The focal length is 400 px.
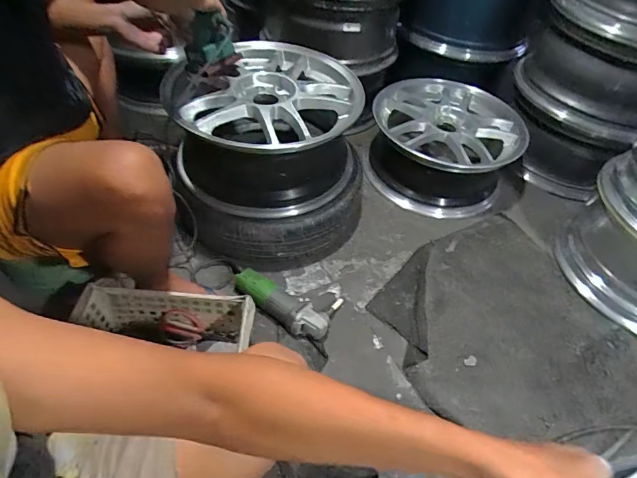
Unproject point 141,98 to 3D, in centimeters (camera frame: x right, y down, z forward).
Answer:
(-62.9, -49.8, 142.8)

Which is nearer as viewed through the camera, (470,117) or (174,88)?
(174,88)

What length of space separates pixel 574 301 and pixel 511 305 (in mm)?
181

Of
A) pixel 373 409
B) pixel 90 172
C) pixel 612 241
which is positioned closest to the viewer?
pixel 373 409

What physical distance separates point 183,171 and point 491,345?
2.692 ft

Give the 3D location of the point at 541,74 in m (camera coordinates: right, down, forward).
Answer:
(0.726, -0.536, 1.309)

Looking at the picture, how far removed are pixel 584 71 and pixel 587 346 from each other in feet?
2.687

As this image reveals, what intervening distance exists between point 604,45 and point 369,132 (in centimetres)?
73.8

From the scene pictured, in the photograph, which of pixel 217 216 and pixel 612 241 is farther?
pixel 612 241

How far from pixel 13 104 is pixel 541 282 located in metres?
1.209

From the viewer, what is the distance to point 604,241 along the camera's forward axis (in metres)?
1.055

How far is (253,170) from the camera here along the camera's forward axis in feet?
2.921

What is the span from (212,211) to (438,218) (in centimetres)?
66.3

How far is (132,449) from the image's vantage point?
1.356 feet

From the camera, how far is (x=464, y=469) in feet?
0.989

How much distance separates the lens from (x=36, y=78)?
2.237 ft

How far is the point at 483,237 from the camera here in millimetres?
1145

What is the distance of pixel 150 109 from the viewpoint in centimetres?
143.1

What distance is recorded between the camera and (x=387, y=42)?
1298 millimetres

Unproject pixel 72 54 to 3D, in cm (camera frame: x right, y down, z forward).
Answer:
(-55.0, -41.3, 89.7)

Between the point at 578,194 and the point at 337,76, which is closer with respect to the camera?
the point at 337,76

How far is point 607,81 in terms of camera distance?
1162mm

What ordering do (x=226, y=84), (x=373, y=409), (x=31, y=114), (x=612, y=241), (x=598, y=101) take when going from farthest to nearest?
(x=598, y=101) → (x=612, y=241) → (x=226, y=84) → (x=31, y=114) → (x=373, y=409)
